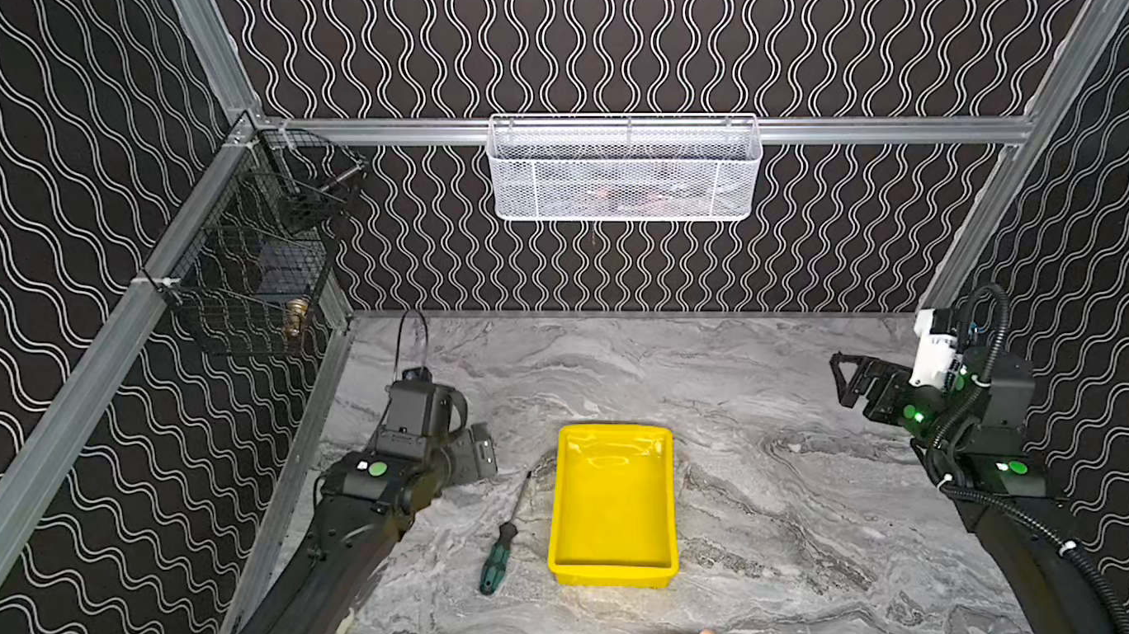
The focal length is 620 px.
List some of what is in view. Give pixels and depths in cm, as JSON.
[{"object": "green handled screwdriver", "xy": [496, 564], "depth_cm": 88.4}, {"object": "yellow plastic bin", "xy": [615, 489], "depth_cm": 98.4}]
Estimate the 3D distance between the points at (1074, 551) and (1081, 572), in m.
0.021
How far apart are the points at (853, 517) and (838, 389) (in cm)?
31.7
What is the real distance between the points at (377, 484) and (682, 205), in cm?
60.4
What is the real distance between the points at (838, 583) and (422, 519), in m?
0.631
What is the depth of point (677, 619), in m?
0.863
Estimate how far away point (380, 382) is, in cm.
113.4
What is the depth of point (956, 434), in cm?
59.4
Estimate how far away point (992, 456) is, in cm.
58.1
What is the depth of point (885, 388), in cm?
69.3
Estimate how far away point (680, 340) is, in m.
1.201
